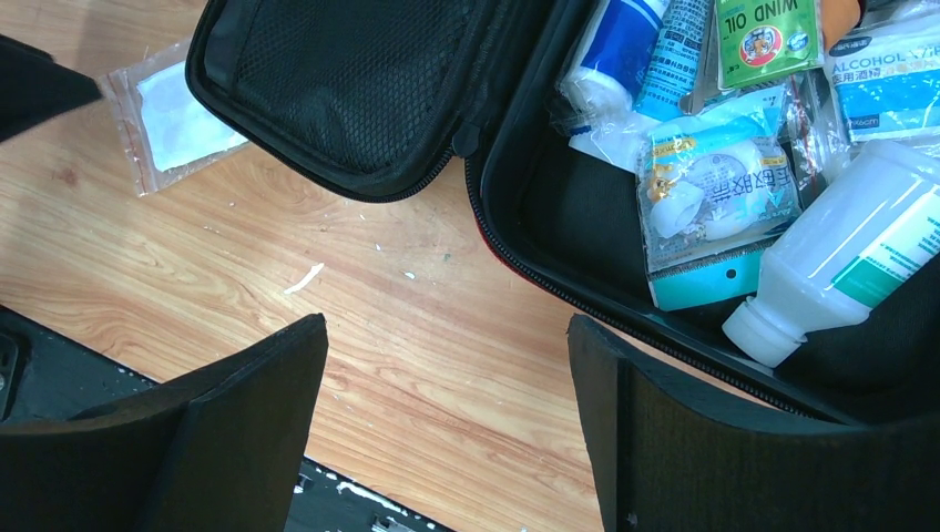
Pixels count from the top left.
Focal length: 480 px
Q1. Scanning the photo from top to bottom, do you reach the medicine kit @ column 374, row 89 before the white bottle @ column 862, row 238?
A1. yes

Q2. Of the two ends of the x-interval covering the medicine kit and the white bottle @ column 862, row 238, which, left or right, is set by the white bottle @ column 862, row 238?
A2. right

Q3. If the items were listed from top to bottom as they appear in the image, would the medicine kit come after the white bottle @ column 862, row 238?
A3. no

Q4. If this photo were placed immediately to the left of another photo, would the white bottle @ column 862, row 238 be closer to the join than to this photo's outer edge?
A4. yes

